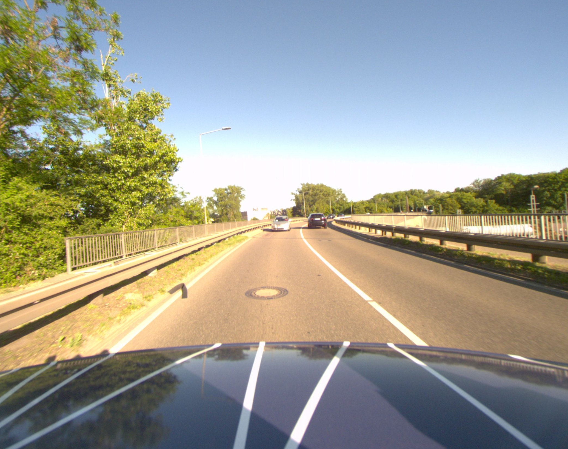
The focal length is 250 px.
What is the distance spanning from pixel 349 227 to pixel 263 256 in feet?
51.2

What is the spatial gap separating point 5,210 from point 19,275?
1.76 metres

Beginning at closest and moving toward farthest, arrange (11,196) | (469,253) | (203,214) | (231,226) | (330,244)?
(11,196), (469,253), (330,244), (203,214), (231,226)

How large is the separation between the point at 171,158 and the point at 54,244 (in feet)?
18.8

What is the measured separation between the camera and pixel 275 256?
9.90 metres

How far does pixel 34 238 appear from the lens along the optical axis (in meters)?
6.89

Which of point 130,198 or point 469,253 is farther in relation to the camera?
point 130,198

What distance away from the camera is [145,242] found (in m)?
11.5

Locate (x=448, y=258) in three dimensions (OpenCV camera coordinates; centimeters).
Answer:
(508, 106, 835)

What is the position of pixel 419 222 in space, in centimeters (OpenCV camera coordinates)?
(846, -16, 1659)

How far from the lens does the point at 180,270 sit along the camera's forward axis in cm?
712

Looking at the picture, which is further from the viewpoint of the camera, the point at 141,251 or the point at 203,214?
the point at 203,214

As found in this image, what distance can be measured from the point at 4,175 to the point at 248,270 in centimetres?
761

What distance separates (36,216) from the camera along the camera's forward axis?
6002 millimetres

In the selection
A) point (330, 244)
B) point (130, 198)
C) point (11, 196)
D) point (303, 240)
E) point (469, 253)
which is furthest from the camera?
point (303, 240)

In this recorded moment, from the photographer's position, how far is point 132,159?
9.39 metres

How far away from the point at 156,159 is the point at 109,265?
4.72 metres

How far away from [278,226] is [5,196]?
19431mm

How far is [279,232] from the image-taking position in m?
21.9

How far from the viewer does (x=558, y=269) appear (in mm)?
6310

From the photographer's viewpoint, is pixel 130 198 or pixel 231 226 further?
pixel 231 226

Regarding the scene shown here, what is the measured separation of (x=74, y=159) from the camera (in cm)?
1277

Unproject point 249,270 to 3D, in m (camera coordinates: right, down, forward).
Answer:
(-1.10, 1.41, 7.69)
